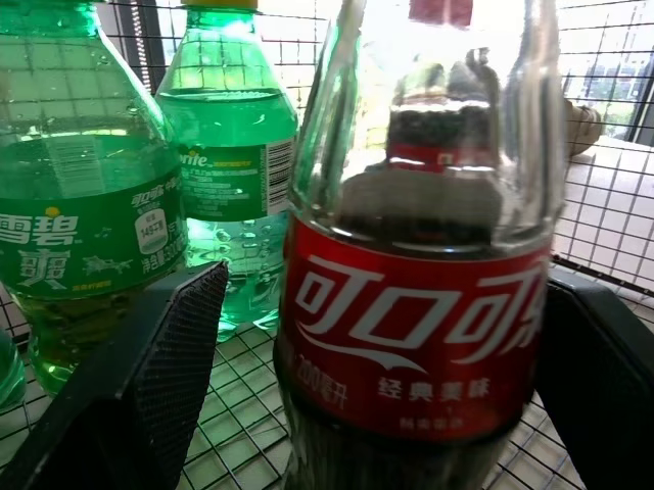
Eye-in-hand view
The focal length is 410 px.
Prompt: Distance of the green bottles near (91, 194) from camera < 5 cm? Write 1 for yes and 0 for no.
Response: 0

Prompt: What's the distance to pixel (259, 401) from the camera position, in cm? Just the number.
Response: 16

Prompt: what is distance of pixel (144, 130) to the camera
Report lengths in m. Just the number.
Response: 0.12

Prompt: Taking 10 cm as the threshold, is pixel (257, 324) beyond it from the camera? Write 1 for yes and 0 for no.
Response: 1

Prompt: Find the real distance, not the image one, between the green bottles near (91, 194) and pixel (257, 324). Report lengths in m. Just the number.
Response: 0.10

